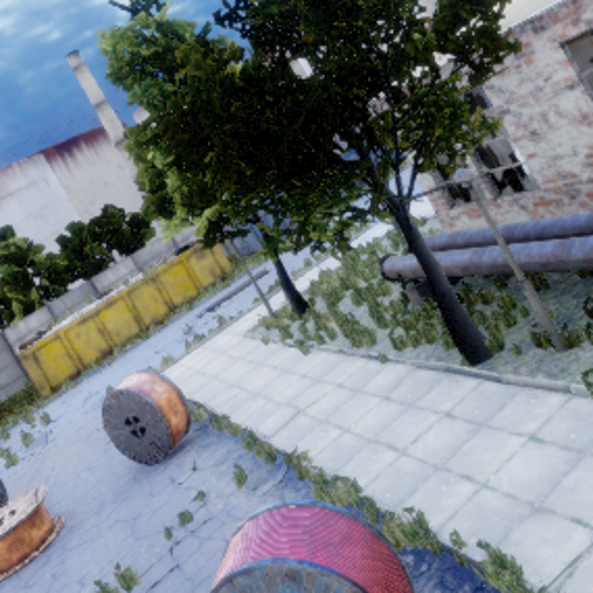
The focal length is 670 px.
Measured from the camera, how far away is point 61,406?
3059 cm

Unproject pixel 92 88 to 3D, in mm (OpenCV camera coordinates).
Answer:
(-22659, -23057, 69768)

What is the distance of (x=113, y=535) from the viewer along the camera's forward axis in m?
15.1

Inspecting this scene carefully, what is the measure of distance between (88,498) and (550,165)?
1392 cm

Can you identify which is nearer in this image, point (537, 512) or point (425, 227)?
point (537, 512)

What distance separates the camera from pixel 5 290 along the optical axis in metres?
42.3

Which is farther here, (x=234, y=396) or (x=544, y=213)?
(x=234, y=396)

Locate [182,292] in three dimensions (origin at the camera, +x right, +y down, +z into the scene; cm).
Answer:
(-633, -51, 3708)

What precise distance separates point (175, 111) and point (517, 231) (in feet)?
25.1

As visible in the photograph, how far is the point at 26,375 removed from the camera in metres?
40.8

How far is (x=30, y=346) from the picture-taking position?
36.7 m

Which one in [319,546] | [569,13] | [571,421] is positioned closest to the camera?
[319,546]

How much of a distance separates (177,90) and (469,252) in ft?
31.6

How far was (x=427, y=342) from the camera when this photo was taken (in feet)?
48.8

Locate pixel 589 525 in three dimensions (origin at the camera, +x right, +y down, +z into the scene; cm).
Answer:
(321, 238, 821)

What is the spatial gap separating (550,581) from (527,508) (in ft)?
4.21

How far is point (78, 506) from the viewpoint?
1783 cm

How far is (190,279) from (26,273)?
483 inches

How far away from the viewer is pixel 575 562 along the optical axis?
25.8ft

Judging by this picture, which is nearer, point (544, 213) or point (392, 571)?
point (392, 571)

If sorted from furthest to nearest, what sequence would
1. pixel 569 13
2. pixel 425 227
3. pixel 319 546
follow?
pixel 425 227 → pixel 569 13 → pixel 319 546

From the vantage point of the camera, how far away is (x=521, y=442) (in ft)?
33.5

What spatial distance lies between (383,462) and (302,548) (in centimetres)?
497
